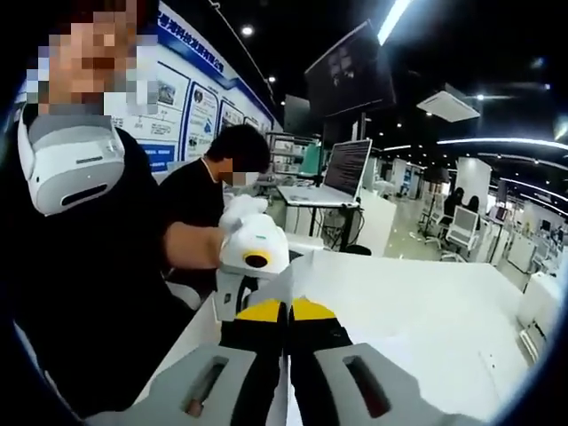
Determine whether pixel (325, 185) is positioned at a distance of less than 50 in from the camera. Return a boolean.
true
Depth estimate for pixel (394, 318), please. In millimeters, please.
293 mm
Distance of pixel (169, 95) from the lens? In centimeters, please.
126.0 cm
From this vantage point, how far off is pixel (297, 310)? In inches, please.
3.5 in
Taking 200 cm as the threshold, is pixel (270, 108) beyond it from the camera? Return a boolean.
true
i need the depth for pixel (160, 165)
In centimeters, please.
143.6 cm
